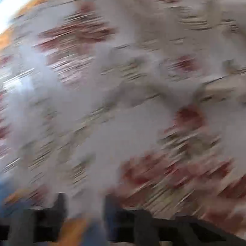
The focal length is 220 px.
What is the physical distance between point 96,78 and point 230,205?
251 millimetres

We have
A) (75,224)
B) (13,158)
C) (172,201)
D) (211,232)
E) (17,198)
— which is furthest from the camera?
(13,158)

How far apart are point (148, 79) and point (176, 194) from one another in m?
0.138

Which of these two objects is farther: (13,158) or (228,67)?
(13,158)

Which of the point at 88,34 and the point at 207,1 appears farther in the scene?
the point at 88,34

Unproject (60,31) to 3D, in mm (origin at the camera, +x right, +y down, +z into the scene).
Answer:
(-114, -180, 403)

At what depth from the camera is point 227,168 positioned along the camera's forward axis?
0.199 m

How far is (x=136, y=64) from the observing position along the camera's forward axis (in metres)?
0.292

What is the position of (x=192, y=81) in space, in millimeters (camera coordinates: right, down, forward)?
(79, -47, 246)

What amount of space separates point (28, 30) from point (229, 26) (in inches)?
15.98

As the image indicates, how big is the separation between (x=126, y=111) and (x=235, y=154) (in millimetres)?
159

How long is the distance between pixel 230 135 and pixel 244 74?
0.067 metres

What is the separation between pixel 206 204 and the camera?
7.17 inches

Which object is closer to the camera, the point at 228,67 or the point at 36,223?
the point at 36,223

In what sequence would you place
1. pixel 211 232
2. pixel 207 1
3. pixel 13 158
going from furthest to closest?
pixel 13 158, pixel 207 1, pixel 211 232

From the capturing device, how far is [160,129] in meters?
0.273

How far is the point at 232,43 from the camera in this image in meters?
0.228

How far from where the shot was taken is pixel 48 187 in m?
0.306

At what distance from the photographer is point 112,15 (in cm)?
37.2

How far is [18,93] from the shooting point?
1.354 feet

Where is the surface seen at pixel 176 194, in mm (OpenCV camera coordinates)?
(53, 66, 207)

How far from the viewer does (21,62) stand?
422 millimetres

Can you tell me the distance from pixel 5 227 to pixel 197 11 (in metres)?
0.295
